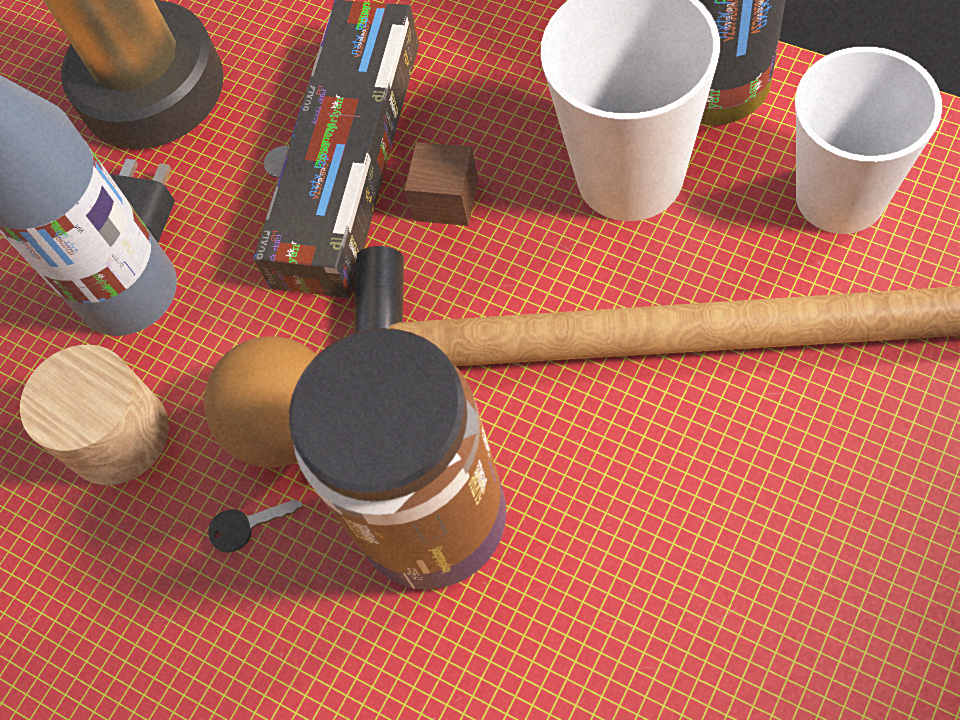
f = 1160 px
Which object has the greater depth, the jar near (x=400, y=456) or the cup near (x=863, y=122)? The cup
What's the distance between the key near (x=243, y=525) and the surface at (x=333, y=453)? 16.6 cm
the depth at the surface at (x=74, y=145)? 54.5 cm
